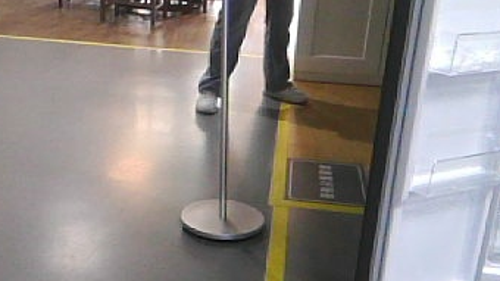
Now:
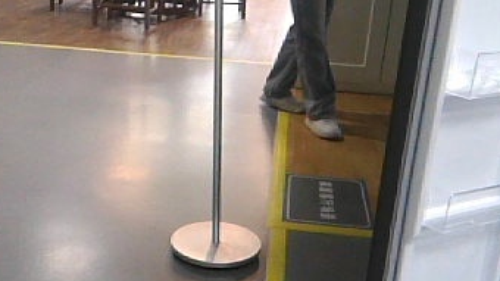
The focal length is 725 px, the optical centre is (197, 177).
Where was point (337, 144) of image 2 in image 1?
[336, 133]
